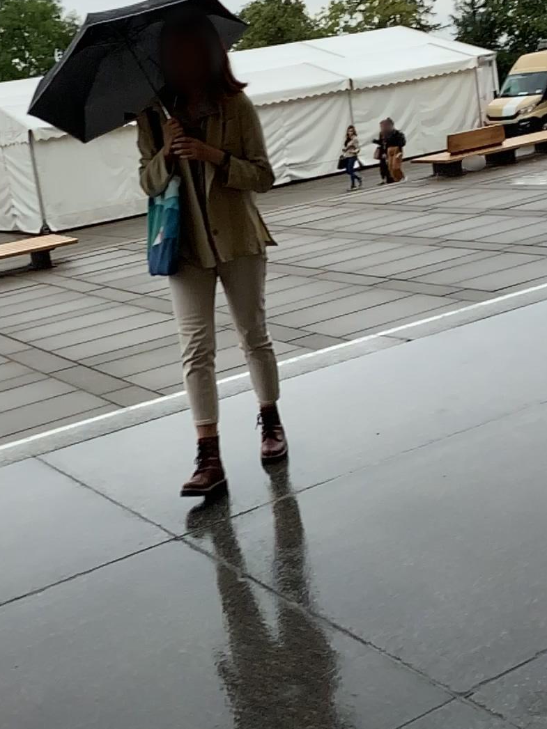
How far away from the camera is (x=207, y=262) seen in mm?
4053

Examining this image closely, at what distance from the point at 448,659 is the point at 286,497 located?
901 millimetres

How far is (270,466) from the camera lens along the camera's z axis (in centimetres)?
357

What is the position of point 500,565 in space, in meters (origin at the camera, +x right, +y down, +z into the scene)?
(0.64, 0.57, 3.21)

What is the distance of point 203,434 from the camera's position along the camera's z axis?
3.75 metres

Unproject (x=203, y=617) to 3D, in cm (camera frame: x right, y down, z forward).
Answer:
(-20, 71, 318)

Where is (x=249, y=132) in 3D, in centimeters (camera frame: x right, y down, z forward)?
(-9, -86, 405)

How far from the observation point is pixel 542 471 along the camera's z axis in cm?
387

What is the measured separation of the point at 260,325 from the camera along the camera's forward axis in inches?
165

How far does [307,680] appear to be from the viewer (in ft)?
9.06

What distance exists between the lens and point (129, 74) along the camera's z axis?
4.11 metres

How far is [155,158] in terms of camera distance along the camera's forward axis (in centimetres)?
407

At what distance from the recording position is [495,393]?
4.79 metres
